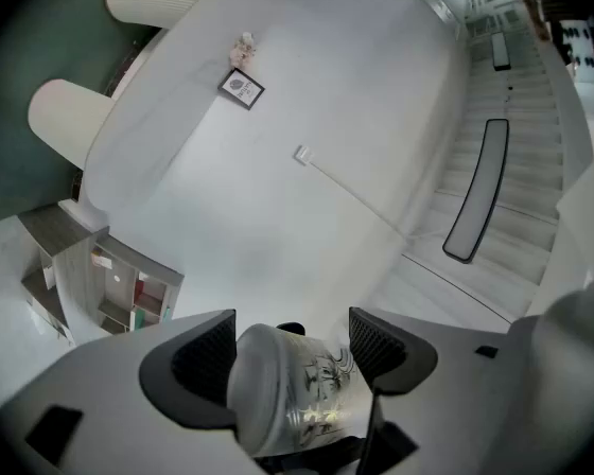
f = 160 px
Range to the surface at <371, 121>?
1002 mm
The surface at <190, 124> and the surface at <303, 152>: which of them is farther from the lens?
the surface at <303, 152>
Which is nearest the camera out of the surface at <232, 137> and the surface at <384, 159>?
the surface at <232, 137>
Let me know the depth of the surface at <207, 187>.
882 mm
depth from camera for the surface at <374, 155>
1091 mm
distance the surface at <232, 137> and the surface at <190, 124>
258 mm
